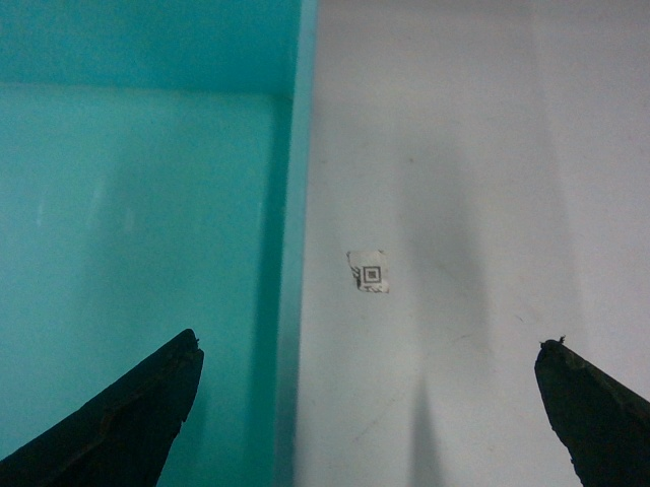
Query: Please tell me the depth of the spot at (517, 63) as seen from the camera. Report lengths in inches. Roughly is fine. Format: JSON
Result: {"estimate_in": 9}
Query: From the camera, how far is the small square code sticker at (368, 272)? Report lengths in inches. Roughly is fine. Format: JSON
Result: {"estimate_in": 7}
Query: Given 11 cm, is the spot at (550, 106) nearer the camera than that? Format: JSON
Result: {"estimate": false}
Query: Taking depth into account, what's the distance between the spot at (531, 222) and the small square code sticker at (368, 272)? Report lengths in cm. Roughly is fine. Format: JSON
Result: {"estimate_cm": 8}
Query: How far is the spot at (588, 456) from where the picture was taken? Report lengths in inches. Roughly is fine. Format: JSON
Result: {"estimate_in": 3}
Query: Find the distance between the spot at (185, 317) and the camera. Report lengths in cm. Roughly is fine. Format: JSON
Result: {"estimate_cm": 17}
